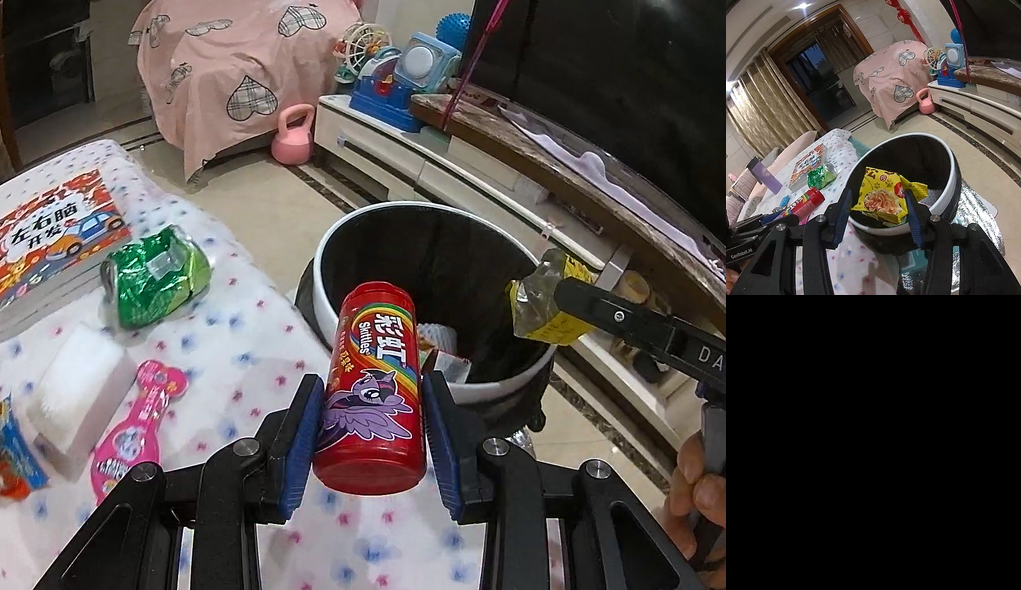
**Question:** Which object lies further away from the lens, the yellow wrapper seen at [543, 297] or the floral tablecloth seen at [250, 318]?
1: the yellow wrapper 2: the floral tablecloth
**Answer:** 2

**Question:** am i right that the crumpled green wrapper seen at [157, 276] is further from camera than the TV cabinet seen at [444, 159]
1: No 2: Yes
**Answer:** 1

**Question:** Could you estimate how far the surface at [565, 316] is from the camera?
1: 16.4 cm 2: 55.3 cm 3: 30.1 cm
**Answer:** 1

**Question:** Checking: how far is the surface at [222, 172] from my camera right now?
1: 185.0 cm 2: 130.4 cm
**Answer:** 2

